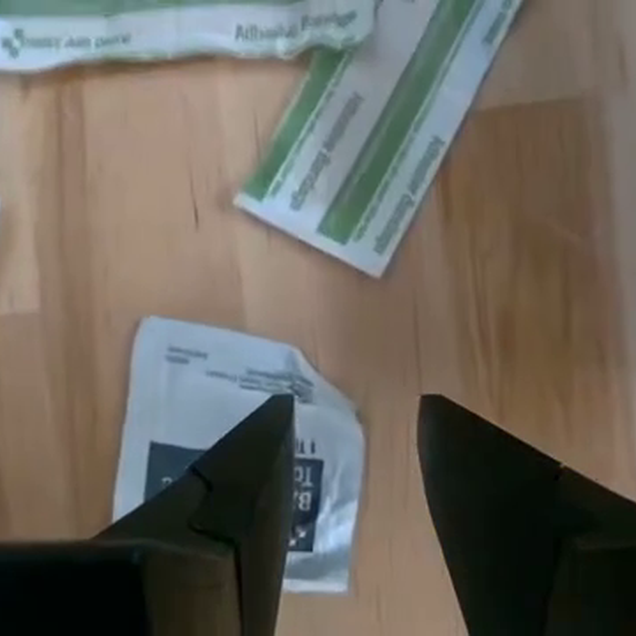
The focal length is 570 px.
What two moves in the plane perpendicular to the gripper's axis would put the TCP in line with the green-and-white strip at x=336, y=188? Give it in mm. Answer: Left: 5 mm, up: 38 mm
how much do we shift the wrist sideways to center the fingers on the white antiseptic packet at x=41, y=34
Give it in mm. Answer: Left: 71 mm
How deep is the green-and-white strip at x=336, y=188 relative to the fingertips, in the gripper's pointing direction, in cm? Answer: 3.1 cm
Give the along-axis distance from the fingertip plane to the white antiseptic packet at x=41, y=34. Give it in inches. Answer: 1.8 in
